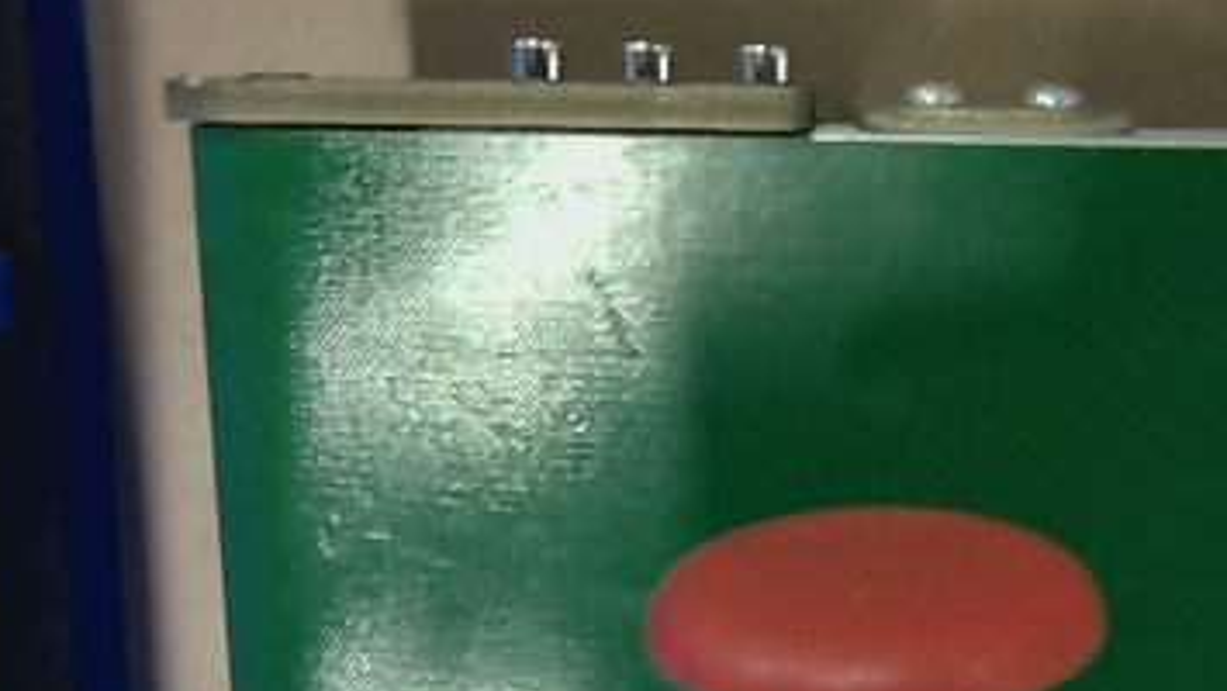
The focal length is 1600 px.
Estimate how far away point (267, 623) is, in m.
0.21
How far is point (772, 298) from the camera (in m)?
0.20
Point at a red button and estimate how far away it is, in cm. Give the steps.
Location: (838, 620)
Endpoints: (649, 654), (1098, 594)
Apparent span = sqrt((1098 - 649)^2 + (654 - 594)^2) = 453 px
Real span: about 4.2 cm
Depth = focal length * real span / apparent span = 1600 * 4.2 / 453 = 14.8 cm
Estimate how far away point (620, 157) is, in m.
0.20
